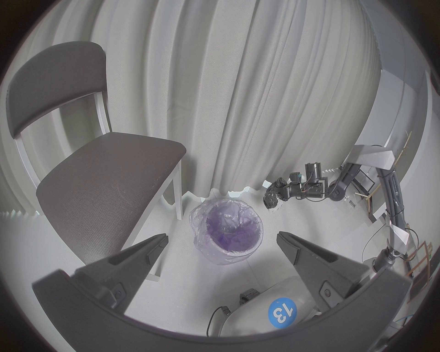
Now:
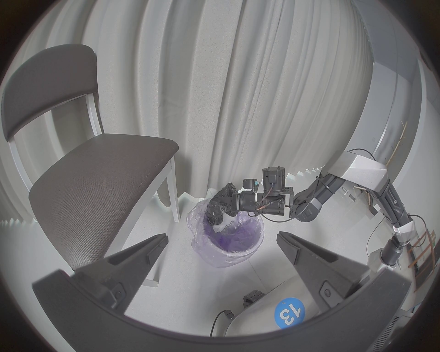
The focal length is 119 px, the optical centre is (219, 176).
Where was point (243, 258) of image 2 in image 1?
[242, 258]
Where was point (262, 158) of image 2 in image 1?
[265, 161]
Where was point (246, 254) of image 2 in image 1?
[245, 254]
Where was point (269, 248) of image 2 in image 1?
[267, 250]
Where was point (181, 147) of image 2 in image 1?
[188, 149]
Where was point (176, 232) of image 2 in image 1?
[178, 230]
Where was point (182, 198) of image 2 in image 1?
[185, 197]
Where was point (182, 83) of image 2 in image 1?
[191, 86]
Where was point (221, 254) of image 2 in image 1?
[221, 253]
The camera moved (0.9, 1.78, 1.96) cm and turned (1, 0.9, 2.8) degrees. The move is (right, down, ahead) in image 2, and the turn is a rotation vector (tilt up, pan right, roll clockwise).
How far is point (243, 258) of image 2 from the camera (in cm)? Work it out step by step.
Match in image 1: (242, 258)
Lens distortion: too large to triangulate
Depth ≈ 33.3 cm
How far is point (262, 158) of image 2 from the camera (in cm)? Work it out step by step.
Match in image 1: (265, 161)
Lens distortion: small
Without the rotation = (265, 161) rotated by (-1, -0.9, -2.8) degrees = (262, 161)
Parallax in y = 161 − 158 = 3 px, too small to triangulate
Depth ≈ 75.3 cm
